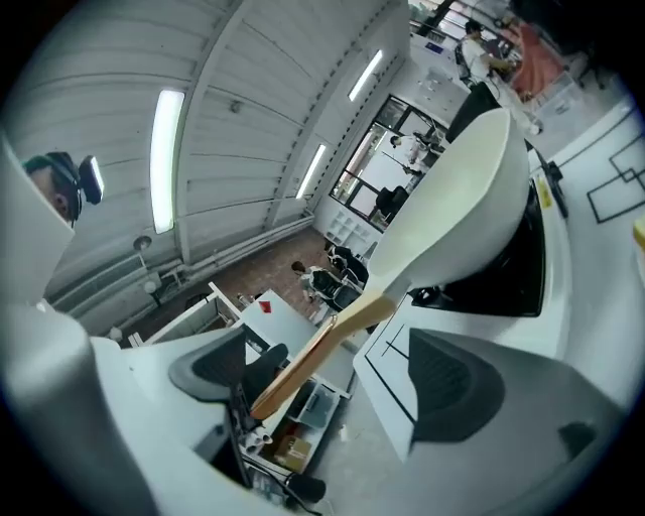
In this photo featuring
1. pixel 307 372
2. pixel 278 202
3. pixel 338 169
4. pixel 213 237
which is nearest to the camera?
pixel 307 372

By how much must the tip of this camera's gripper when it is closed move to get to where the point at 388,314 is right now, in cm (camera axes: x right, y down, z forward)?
(6.6, 0.0, 2.0)

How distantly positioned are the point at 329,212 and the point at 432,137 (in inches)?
131.32

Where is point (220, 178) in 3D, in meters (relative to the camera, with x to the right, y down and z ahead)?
(-1.365, -1.034, 1.674)

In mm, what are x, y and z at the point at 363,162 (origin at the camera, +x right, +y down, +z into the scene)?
(1051, -2452, 3548)

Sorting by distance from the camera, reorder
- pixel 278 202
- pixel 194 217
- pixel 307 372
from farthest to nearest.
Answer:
pixel 278 202 > pixel 194 217 > pixel 307 372

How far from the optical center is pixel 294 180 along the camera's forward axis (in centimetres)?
316.8

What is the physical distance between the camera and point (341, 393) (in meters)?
1.278

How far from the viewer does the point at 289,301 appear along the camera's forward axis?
101.85 inches

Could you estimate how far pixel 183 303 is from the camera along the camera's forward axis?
169.4 cm

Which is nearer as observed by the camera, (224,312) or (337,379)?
(337,379)

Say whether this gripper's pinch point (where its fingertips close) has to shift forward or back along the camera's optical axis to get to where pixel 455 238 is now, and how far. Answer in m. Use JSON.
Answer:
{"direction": "back", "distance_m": 0.020}

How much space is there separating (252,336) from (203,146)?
214.0 cm

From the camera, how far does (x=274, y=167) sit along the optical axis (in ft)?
7.915

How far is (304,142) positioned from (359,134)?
197.1 centimetres

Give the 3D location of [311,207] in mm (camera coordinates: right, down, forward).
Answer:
(-332, -1489, 4447)

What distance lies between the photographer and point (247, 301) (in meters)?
1.697

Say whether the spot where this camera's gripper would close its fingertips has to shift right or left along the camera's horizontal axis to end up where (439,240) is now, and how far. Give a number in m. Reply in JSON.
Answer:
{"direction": "right", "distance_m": 0.088}

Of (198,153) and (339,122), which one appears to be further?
(339,122)

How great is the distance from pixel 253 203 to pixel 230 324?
2.039 meters

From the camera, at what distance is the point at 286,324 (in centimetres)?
165.0

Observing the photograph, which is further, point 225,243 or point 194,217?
point 225,243

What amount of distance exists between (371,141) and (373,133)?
0.747ft

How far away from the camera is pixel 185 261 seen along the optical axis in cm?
173.6

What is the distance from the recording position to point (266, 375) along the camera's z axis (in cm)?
17.5

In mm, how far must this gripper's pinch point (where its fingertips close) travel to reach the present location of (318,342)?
32

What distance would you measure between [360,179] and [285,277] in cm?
308.3
